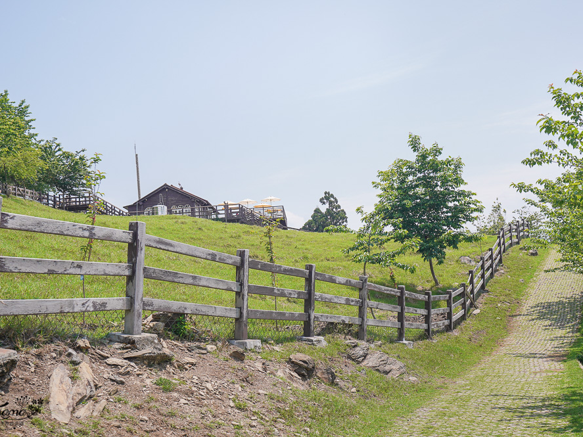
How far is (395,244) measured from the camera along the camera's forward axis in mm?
37099

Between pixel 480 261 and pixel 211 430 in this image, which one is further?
pixel 480 261

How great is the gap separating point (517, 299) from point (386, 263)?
8333 millimetres

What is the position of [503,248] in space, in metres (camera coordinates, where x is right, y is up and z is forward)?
(13.84, -1.98, 30.88)

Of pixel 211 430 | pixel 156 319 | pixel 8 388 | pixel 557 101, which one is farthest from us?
pixel 557 101

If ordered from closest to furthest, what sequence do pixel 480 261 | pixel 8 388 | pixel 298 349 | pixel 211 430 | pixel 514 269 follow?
pixel 8 388, pixel 211 430, pixel 298 349, pixel 480 261, pixel 514 269

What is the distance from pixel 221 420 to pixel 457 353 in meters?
11.0

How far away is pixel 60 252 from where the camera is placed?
14.6 m

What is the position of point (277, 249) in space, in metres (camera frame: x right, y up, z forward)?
(-0.91, -1.95, 29.84)

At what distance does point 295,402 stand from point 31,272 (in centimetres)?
402

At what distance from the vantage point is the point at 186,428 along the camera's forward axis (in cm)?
509

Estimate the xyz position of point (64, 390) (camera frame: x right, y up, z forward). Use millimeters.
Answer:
(-2206, -1675, 4592)

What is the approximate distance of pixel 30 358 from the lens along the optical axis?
15.9ft

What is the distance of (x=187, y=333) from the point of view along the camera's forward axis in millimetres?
7182

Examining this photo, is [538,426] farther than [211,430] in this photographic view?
Yes

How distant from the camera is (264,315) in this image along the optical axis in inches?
332

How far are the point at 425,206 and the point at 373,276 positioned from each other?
4.73 metres

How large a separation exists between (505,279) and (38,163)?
41.1 m

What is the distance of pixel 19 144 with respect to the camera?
41452 millimetres

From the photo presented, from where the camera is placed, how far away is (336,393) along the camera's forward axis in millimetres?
8133

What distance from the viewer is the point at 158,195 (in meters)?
55.8

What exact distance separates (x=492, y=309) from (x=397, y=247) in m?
14.2
